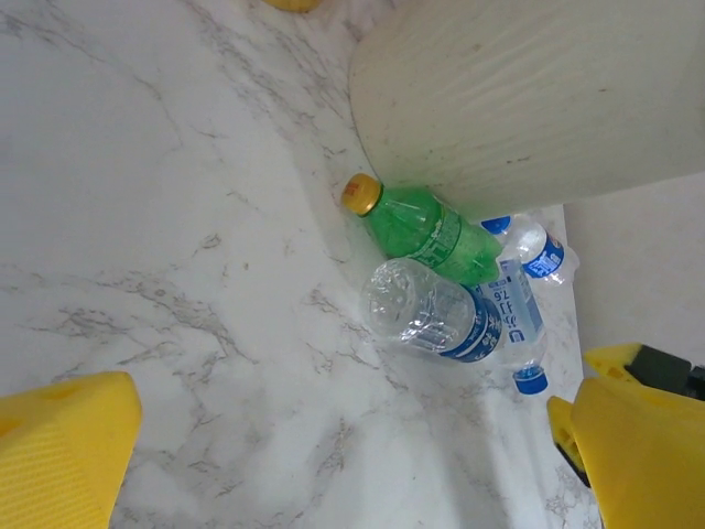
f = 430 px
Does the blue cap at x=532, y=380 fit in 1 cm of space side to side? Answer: no
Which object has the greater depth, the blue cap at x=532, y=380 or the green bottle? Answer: the blue cap
